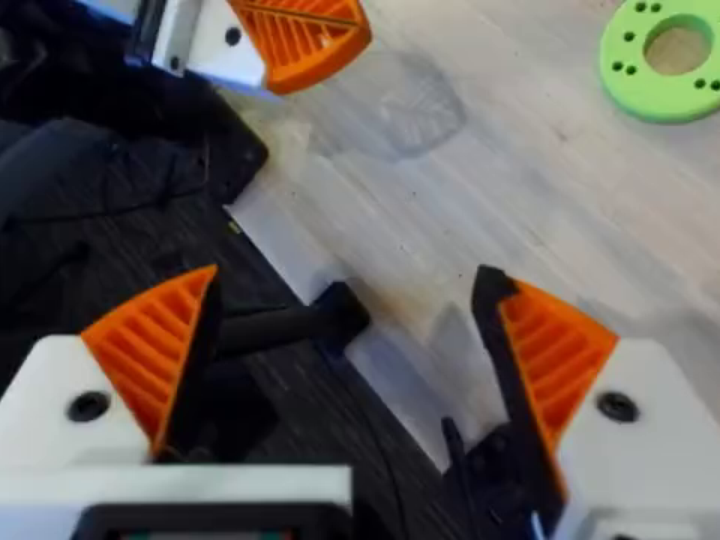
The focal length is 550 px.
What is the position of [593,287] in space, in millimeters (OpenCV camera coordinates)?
(160, 12, 384)

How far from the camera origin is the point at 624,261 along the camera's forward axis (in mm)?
376

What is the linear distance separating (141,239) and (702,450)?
181.8 cm

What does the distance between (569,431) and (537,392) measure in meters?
0.016

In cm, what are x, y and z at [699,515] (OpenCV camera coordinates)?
(5.3, 3.9, 8.9)

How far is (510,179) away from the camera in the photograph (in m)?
0.406

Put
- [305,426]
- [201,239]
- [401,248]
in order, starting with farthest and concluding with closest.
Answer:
[201,239], [305,426], [401,248]

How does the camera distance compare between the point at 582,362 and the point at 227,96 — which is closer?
the point at 582,362

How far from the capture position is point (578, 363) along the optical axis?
0.400 feet

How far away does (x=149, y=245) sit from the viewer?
1.731 meters

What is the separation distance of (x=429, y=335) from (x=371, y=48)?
23.8cm

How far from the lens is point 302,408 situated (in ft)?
4.862

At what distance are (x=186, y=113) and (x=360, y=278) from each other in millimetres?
221

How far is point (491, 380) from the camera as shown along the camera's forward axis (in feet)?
1.351

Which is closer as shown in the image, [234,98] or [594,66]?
[594,66]

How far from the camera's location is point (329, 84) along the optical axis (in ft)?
1.531

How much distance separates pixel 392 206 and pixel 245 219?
0.145 metres

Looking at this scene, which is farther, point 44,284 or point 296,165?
point 44,284

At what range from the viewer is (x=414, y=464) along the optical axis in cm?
136.3

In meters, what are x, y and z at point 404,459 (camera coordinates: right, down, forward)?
(0.109, 0.471, 1.374)

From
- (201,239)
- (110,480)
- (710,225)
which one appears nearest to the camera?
(110,480)

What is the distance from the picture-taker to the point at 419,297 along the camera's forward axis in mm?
435

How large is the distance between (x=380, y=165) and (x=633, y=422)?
1.193ft
